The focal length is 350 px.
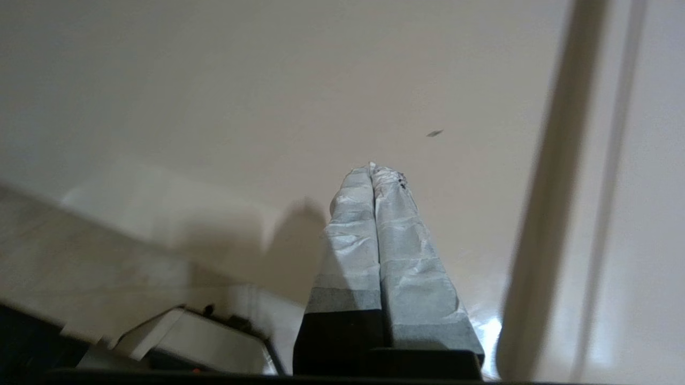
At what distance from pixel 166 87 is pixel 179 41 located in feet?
0.12

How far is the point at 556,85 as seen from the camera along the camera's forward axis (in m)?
0.22

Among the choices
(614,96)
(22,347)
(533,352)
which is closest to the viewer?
(533,352)

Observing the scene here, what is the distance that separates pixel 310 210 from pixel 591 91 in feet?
0.56

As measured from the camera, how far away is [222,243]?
0.20m

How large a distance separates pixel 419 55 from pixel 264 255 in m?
0.16

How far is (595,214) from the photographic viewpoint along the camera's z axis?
0.548 feet

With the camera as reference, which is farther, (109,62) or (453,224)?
(109,62)

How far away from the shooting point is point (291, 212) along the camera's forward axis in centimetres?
20.3

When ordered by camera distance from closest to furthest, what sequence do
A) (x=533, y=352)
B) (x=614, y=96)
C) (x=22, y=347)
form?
1. (x=533, y=352)
2. (x=614, y=96)
3. (x=22, y=347)

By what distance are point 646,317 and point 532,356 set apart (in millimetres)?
77

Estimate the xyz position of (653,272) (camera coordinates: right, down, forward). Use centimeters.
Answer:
(16.7, 4.3, 18.5)

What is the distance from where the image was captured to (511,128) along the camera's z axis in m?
0.21

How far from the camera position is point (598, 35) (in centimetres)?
20.3

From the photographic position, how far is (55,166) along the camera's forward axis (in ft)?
0.71

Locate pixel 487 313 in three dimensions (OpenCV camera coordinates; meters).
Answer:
(0.076, 0.064, 0.182)

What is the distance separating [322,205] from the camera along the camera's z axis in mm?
204

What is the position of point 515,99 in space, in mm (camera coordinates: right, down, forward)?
(109, -60, 217)

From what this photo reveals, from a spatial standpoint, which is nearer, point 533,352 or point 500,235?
point 533,352

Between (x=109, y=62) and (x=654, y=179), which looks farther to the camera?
(x=109, y=62)

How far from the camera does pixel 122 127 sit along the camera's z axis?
224 millimetres

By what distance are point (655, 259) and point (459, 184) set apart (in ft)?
0.37

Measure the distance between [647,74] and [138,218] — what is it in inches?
12.06
